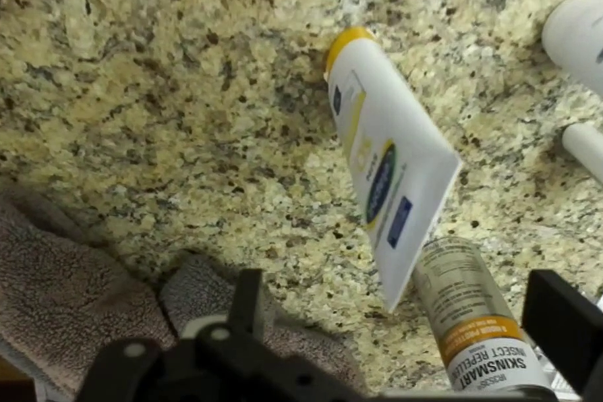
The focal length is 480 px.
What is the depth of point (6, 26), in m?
0.243
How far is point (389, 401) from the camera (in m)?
0.090
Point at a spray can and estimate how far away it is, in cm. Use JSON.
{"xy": [470, 318], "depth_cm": 29.6}
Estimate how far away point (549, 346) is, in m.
0.145
